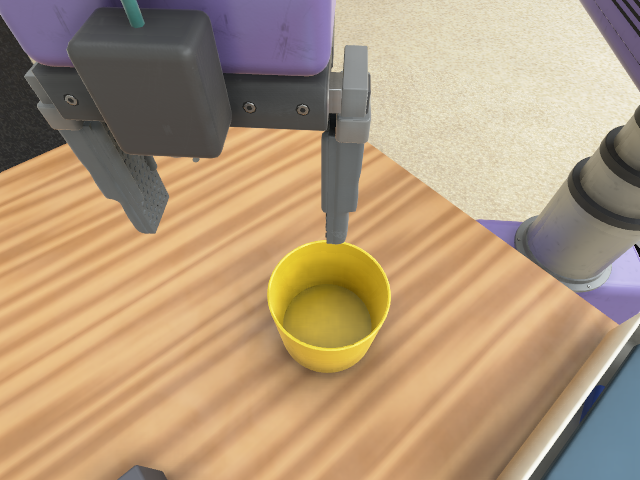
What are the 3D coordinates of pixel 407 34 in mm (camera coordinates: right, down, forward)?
(468, -1098, 2072)

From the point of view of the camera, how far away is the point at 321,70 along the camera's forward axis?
119 millimetres

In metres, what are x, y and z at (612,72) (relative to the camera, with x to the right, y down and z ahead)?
(1.419, -0.813, 1.882)

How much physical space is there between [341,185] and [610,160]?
2.079 ft

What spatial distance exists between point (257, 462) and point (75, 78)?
26.7 cm

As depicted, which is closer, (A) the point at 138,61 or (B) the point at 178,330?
(A) the point at 138,61

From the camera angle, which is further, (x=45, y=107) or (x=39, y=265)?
(x=39, y=265)

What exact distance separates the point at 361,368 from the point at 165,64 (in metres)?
0.281

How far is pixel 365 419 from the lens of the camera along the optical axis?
0.299 metres

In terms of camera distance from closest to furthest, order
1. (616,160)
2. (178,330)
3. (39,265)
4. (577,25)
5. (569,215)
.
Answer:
(178,330)
(39,265)
(616,160)
(569,215)
(577,25)

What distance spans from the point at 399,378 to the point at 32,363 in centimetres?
30.4

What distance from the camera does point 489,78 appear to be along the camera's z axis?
184.6 centimetres

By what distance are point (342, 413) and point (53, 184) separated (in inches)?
15.60

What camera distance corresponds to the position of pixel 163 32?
0.313 ft

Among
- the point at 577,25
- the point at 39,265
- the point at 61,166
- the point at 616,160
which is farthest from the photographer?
the point at 577,25

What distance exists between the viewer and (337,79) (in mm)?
137

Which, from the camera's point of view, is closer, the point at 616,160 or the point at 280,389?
the point at 280,389

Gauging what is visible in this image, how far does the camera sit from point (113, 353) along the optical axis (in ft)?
1.072

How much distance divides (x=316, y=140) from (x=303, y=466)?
13.76 inches

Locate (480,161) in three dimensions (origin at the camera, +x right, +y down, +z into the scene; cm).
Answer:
(63.2, -30.9, 152.6)

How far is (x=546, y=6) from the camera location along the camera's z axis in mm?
2261

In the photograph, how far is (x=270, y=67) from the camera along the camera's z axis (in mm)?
116

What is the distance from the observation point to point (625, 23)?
1.393 ft
